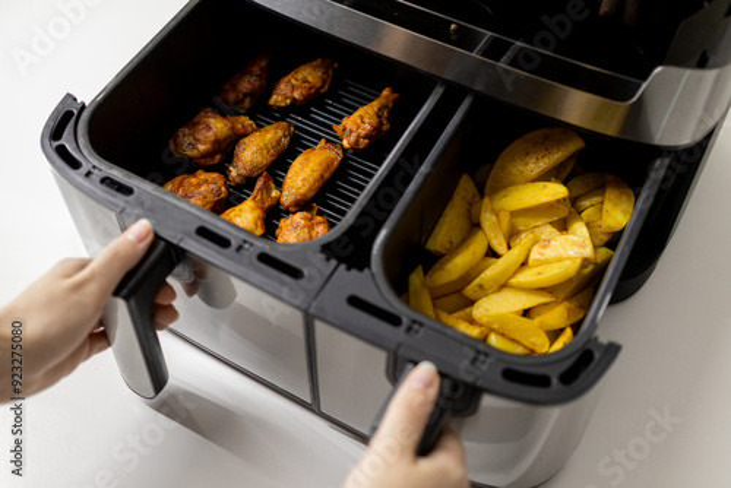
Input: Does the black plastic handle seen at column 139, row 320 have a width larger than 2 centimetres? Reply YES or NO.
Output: YES.
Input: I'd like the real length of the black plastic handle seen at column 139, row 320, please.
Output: 10.6 centimetres.
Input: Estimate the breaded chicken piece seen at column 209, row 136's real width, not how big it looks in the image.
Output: 4.2 centimetres.
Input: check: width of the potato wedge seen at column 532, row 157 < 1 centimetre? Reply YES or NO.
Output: NO.
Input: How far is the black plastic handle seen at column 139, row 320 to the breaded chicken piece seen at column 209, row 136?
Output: 19.6 centimetres.
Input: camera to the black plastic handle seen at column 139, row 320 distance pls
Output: 81.2 centimetres.
